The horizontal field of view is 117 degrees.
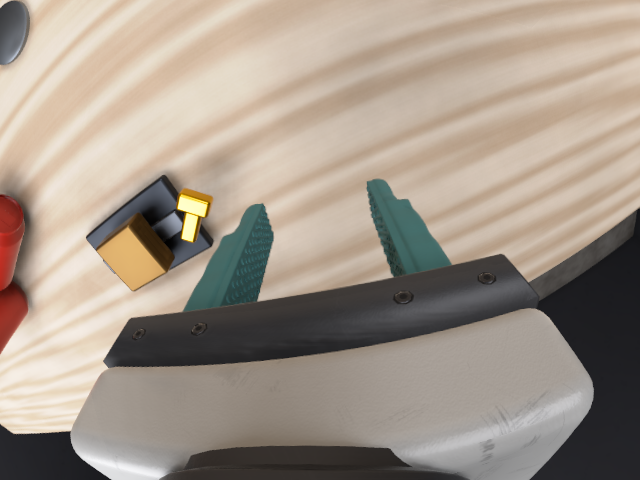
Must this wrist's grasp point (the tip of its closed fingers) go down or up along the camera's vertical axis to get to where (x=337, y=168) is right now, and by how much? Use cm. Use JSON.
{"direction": "up", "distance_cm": 4.3}

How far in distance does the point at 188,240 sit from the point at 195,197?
0.139 ft

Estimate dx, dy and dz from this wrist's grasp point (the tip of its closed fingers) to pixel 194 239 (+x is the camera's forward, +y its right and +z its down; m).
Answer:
(0.052, -0.099, 0.017)

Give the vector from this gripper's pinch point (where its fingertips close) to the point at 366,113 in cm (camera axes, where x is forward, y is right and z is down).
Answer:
(5.3, 3.8, -8.4)

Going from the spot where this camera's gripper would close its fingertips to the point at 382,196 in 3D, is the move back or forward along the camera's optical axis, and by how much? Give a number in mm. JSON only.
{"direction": "back", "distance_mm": 35}

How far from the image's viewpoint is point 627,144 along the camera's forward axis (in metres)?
0.259

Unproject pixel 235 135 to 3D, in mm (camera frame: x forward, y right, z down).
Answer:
(238, -68, -84)

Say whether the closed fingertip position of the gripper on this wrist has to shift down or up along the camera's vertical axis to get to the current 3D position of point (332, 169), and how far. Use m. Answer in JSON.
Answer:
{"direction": "up", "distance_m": 0.042}

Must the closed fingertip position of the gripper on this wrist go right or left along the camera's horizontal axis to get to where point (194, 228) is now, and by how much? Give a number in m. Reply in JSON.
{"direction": "left", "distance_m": 0.097}

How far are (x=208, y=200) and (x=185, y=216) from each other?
0.027 metres

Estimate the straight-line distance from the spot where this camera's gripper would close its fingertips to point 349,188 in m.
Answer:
0.094

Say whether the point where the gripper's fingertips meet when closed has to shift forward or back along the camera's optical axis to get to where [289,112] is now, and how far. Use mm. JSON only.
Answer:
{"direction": "forward", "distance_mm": 48}

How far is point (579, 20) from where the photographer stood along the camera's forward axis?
0.609 feet

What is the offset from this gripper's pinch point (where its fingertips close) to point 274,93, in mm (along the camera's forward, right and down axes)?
(39, -34, -96)

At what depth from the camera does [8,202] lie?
0.726ft

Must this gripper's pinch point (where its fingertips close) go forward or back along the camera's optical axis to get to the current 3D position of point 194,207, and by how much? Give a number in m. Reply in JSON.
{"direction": "forward", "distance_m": 0.029}

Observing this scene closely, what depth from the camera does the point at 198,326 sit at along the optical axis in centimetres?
7.4

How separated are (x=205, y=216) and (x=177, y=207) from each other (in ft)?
0.073

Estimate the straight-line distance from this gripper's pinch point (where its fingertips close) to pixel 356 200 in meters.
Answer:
0.100

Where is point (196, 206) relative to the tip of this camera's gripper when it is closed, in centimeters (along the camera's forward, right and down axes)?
(2.9, -8.8, -0.6)
